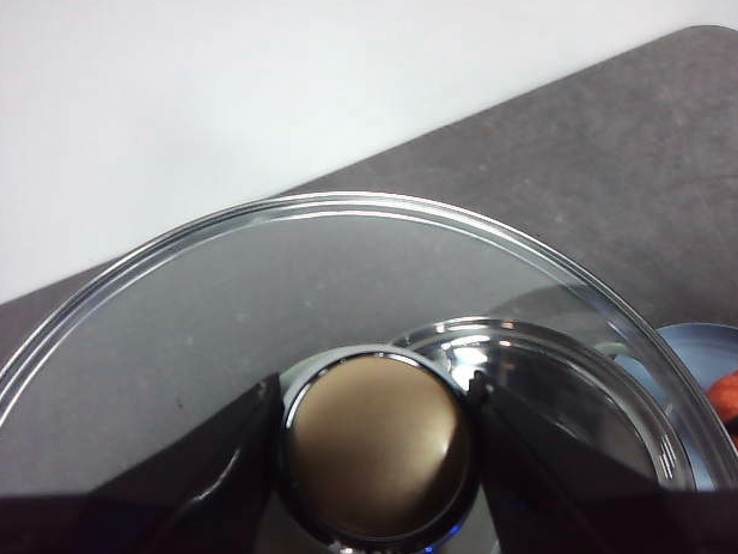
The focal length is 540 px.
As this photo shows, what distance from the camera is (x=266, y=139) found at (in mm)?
741

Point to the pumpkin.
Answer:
[731, 401]

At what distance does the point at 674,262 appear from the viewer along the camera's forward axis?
623 mm

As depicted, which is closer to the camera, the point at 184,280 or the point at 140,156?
the point at 184,280

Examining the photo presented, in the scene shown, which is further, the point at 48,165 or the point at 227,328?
the point at 48,165

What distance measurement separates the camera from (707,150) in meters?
0.753

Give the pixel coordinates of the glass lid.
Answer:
(343, 268)

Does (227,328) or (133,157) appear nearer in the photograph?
(227,328)

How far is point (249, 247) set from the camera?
19.3 centimetres

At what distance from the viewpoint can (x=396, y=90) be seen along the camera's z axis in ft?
2.590

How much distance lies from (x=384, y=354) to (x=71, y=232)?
69.7cm

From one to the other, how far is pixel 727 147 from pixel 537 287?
73.3 centimetres

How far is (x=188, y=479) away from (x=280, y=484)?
0.030 meters

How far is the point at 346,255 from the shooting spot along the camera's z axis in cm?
19.5

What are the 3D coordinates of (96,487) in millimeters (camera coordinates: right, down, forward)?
(-82, 64, 166)

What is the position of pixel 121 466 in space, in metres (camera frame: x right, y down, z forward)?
(-0.076, 0.058, 0.169)

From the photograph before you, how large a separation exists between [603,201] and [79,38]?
64.1 cm

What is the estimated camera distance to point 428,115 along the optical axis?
843 mm

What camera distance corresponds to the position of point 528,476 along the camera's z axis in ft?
0.302
